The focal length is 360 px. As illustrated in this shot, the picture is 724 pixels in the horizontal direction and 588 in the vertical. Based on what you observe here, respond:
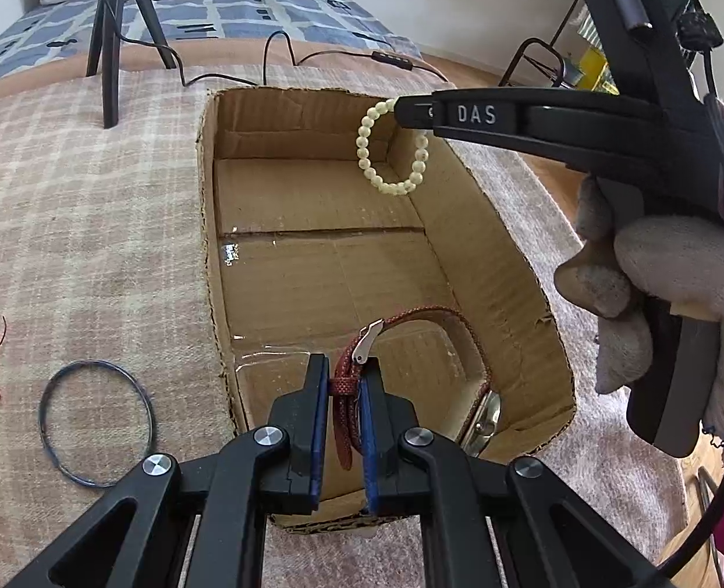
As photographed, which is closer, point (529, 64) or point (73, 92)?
point (73, 92)

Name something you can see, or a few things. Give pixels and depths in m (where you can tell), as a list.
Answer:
- dark bangle (95, 421)
- checked blanket (20, 235)
- open cardboard box (491, 211): 0.221 m
- wristwatch (456, 339)

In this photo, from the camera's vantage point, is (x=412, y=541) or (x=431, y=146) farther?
(x=431, y=146)

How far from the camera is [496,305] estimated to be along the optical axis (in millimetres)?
222

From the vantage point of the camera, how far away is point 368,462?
0.248 feet

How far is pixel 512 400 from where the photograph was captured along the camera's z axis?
205 millimetres

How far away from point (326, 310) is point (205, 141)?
126mm

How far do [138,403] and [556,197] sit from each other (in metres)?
1.311

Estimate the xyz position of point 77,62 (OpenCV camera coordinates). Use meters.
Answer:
(-0.369, -0.300, 0.281)

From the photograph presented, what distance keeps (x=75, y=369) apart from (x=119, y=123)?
23.7cm

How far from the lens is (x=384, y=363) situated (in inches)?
8.01

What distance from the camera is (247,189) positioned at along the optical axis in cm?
23.9

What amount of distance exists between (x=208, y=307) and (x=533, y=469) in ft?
0.591

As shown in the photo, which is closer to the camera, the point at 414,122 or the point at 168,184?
the point at 414,122

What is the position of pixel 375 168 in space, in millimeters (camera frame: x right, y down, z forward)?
(13, -108, 296)

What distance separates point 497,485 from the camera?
0.067m

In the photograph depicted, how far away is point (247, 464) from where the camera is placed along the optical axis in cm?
6.8

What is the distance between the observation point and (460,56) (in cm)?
162.9
